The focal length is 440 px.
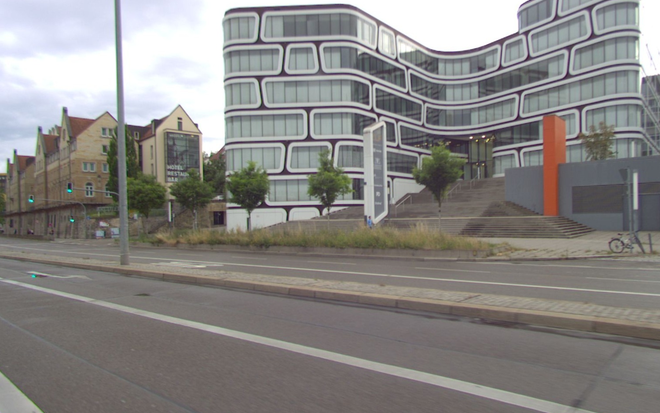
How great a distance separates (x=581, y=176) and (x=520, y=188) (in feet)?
16.5

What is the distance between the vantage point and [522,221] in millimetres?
31430

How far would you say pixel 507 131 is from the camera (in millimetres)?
57175

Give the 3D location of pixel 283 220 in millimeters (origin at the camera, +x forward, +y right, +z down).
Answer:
(48768, -5130, 1509)

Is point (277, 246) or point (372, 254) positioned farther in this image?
point (277, 246)

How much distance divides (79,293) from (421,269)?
455 inches

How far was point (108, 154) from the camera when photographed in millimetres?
69087

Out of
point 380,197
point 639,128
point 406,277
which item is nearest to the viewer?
point 406,277

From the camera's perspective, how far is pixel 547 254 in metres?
20.0

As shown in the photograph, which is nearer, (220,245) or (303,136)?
(220,245)

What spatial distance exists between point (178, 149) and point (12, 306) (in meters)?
71.0

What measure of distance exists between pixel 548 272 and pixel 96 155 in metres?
75.8

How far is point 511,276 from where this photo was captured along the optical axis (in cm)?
1370

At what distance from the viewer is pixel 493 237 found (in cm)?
3020

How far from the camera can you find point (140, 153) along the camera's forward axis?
80084mm

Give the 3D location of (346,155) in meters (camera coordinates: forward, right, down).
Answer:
(48.71, 1.88, -5.46)

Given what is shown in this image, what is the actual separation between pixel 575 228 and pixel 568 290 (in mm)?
24853

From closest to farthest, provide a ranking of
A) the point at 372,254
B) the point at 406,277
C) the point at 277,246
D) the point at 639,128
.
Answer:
the point at 406,277, the point at 372,254, the point at 277,246, the point at 639,128

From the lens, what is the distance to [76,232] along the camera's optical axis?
71.6 meters

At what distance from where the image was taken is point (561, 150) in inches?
1472

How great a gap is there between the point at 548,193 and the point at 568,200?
1.68m

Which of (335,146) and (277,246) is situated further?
(335,146)

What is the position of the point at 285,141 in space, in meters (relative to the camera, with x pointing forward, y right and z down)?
(49.06, -4.91, -6.94)
